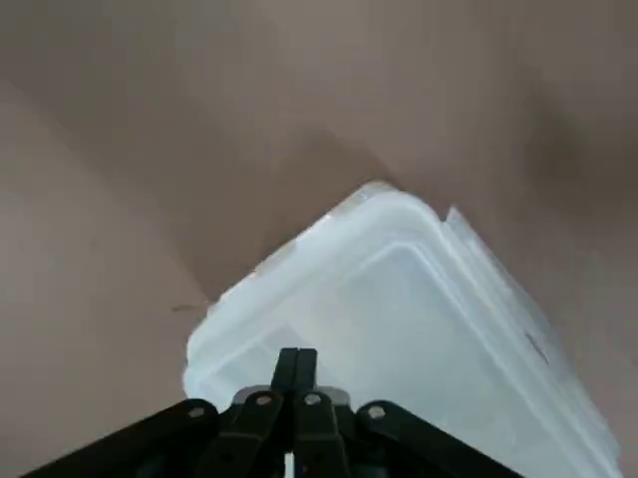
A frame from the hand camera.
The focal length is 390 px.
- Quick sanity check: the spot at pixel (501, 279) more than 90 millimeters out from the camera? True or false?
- True.
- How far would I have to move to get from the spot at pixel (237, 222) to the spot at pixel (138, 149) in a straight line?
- 91 millimeters.
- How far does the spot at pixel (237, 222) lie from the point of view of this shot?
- 298 millimeters.
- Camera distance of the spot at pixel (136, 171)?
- 292 millimeters.
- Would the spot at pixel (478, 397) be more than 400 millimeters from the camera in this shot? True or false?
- False.
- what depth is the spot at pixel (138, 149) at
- 287 millimeters.
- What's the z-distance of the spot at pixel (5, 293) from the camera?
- 333 millimeters.
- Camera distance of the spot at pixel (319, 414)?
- 101 millimeters.
